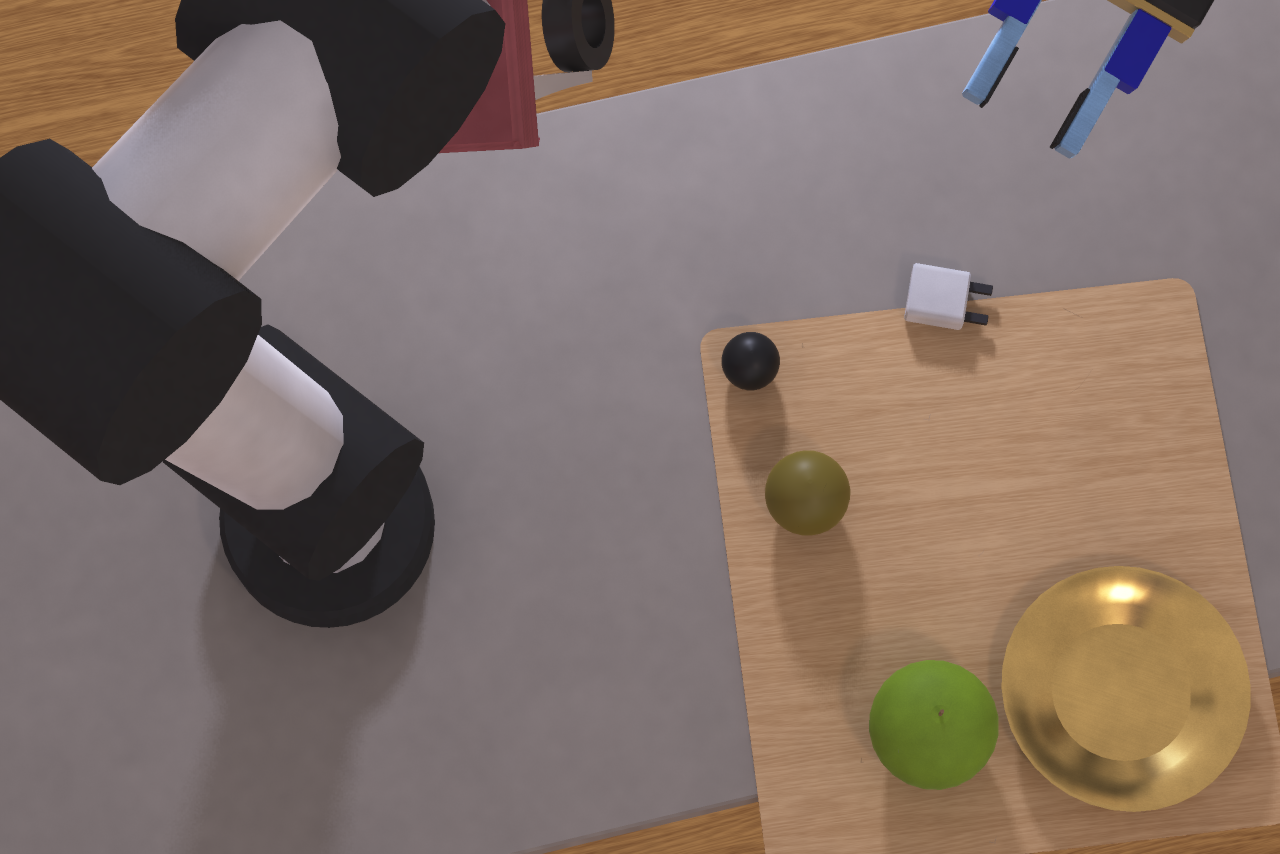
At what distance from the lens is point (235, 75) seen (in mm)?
1116

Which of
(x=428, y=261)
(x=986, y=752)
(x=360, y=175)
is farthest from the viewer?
(x=428, y=261)

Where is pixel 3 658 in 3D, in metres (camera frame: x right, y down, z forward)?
(-0.423, 0.154, 1.631)

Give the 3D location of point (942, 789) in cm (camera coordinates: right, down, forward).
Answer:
(19.3, 23.2, 156.7)

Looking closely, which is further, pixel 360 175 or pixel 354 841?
pixel 354 841

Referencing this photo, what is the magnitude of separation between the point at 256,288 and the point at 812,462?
16.13 inches

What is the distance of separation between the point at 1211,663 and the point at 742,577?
0.313 m

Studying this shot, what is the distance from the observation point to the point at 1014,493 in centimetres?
165.8

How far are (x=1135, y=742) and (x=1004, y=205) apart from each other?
38.6 cm

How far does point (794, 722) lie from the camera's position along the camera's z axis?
1614 millimetres

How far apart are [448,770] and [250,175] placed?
0.609 m

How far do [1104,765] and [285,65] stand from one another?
30.29 inches

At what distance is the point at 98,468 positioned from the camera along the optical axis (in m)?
1.065

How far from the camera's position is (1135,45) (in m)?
1.455

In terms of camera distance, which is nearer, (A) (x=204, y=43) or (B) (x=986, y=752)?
(A) (x=204, y=43)

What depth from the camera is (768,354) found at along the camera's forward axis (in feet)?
5.410

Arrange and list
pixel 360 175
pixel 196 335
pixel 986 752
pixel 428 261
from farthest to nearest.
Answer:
pixel 428 261 → pixel 986 752 → pixel 360 175 → pixel 196 335

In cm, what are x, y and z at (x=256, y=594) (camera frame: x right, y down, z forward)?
(-25.2, 11.0, 161.0)

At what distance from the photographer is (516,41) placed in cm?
128.5

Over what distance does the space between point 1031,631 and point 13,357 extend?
30.91 inches

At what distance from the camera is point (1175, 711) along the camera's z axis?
1.610 metres

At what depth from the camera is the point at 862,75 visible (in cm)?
175.0
